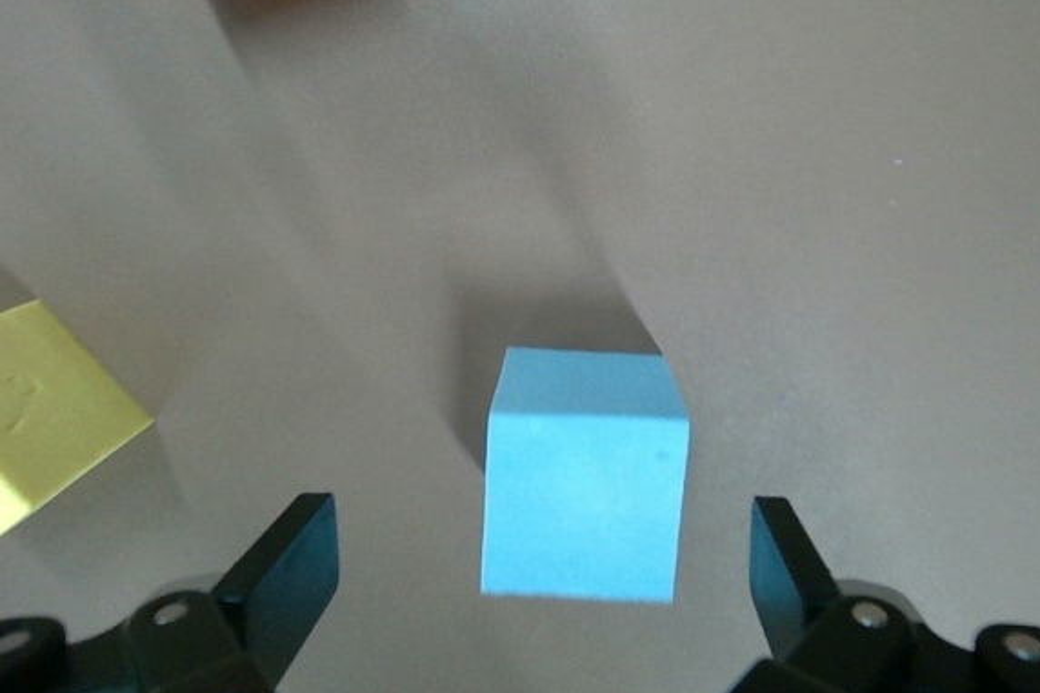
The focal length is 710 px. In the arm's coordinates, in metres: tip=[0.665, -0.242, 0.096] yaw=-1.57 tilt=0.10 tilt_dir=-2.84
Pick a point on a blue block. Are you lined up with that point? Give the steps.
Blue block: pixel (586, 473)
Spot straight below the gripper: (547, 450)
Gap right in the picture ≈ 0.011 m
Gap up in the picture ≈ -0.009 m
Picture right, in the arm's axes = (cos(yaw), sin(yaw)) = (cos(-1.57), sin(-1.57)) = (0.001, -1.000)
Picture up, in the arm's axes = (-sin(yaw), cos(yaw)) = (1.000, 0.001)
Move = gap right * picture right + gap up * picture up = 0.011 * (0.001, -1.000) + (-0.009) * (1.000, 0.001) = (-0.009, -0.011) m
Goal = tip + move = (0.665, -0.242) + (-0.009, -0.011) = (0.656, -0.253) m
Distance to move = sqrt((-0.009)^2 + (-0.011)^2) = 0.014 m
Lined up (within 0.02 m)? 0.014 < 0.02, so yes
